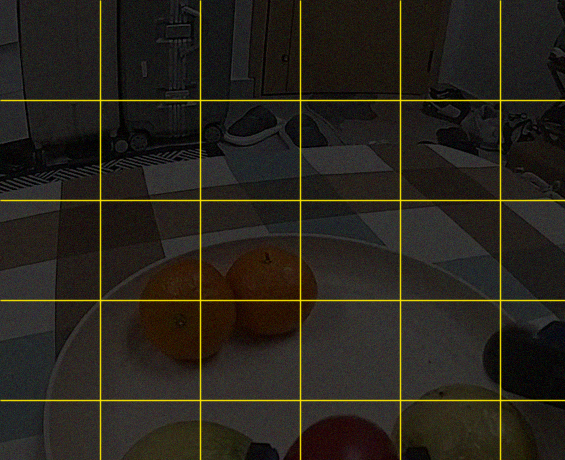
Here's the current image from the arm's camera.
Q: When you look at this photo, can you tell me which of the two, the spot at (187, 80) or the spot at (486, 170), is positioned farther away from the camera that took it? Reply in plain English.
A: The spot at (187, 80) is the more distant one.
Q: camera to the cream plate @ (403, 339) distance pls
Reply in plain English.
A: The camera is 28.0 centimeters from the cream plate @ (403, 339).
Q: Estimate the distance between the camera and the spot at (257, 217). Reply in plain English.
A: It's about 40.2 centimeters away.
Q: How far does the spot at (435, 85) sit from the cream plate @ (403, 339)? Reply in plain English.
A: ~281.3 centimeters
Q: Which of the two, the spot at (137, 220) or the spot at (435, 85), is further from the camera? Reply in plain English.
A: That's the spot at (435, 85).
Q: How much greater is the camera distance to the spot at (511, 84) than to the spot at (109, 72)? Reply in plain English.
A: It's 64.0 centimeters deeper.
